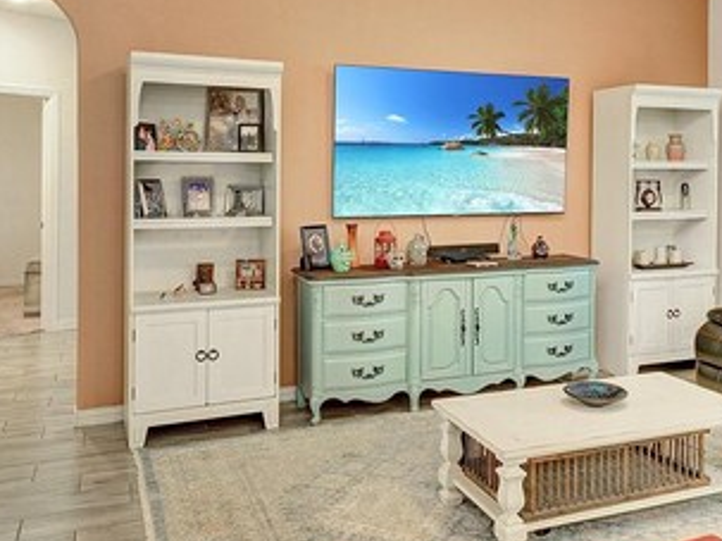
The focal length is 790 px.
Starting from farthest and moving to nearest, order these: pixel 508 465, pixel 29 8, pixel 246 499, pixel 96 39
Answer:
pixel 29 8 > pixel 96 39 > pixel 246 499 > pixel 508 465

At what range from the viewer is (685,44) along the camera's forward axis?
5.65m

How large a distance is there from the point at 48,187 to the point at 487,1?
14.2 ft

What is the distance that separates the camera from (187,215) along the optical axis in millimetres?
4541

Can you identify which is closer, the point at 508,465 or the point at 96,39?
the point at 508,465

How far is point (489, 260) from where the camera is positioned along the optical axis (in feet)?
16.1

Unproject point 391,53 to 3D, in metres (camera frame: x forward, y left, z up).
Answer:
(4.90, -0.20, 1.38)

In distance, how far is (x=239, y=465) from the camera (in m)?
3.86

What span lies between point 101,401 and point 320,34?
2.43 meters

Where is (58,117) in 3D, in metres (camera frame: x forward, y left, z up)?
(7.42, 2.68, 1.40)

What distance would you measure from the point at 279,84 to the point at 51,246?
3844 millimetres

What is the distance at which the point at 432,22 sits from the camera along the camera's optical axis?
196 inches

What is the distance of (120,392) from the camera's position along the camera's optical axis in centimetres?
462

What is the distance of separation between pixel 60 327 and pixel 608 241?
15.9ft

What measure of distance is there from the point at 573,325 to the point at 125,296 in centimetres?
265

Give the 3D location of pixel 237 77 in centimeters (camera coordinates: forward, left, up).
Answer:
(425, 65, 104)

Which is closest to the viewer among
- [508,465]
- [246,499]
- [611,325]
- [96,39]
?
[508,465]

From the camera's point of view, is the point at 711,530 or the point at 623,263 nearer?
the point at 711,530

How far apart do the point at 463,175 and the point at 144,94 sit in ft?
6.55

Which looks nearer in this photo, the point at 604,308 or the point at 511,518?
the point at 511,518

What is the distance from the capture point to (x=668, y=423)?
2.96 meters

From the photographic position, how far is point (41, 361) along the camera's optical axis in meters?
6.23

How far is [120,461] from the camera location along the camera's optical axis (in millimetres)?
4026
